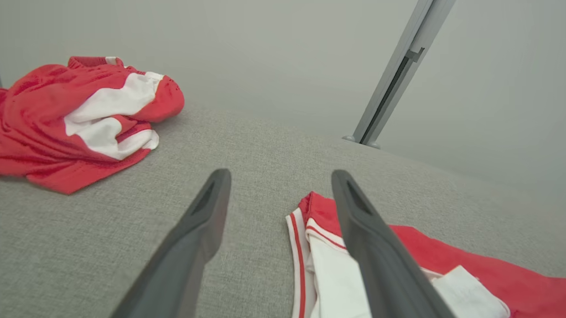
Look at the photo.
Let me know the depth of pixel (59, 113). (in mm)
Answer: 232 millimeters
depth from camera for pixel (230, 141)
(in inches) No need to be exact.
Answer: 13 inches
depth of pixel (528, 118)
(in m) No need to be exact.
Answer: 0.68 meters
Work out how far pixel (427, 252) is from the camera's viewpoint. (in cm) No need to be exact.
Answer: 24 centimeters
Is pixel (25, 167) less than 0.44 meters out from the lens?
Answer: Yes
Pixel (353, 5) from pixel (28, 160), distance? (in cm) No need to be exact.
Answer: 60 centimeters
